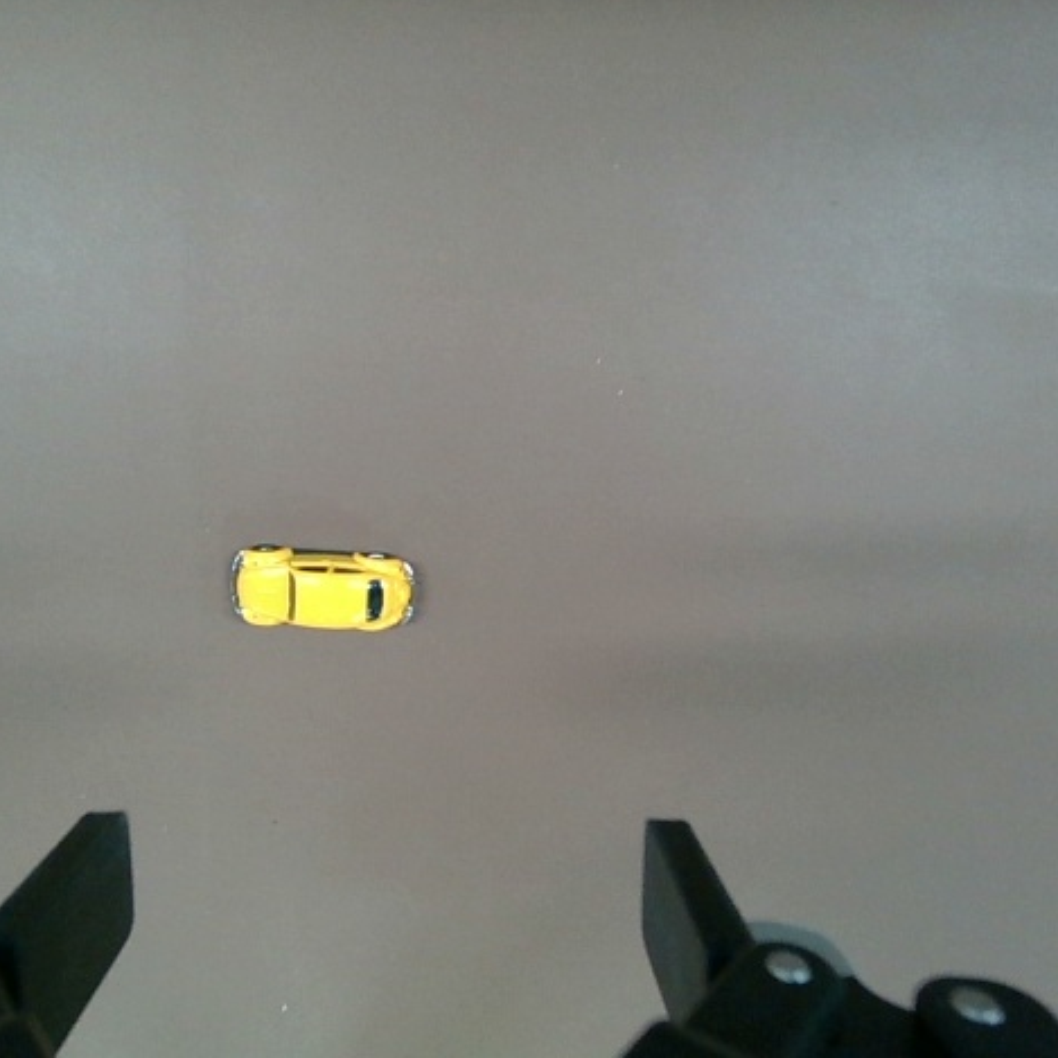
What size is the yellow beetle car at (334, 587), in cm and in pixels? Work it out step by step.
Physical size ≈ 11.1 cm
Endpoints: (230, 583), (413, 591)
Size in the image = √((413 − 230)² + (591 − 583)²) = 183 px
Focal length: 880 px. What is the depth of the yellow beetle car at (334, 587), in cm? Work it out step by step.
Distance from the camera = focal length × physical size ÷ size in the image = 880 × 11.1 ÷ 183 = 53.4 cm
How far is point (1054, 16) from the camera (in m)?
0.493
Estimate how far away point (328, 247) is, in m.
0.514
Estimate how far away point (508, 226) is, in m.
0.513
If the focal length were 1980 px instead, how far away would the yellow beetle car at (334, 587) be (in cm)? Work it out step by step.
Distance from the camera = focal length × physical size ÷ size in the image = 1980 × 11.1 ÷ 183 = 120.1 cm
